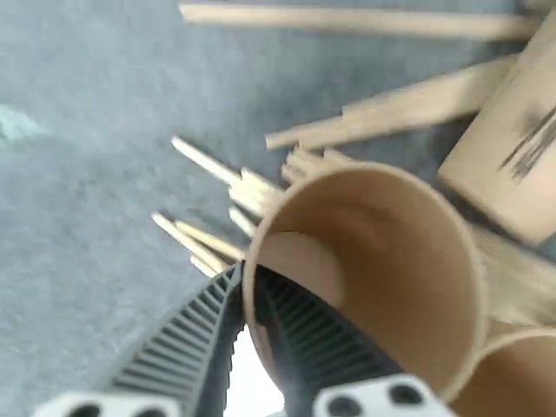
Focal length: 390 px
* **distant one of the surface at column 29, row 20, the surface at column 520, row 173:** the surface at column 29, row 20
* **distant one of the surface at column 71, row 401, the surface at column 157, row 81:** the surface at column 157, row 81
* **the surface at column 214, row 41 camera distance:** 20.5 centimeters
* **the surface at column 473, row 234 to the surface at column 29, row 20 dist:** 26.3 centimeters
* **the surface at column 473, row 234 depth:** 20.9 centimeters
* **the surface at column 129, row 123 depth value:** 21.3 centimeters
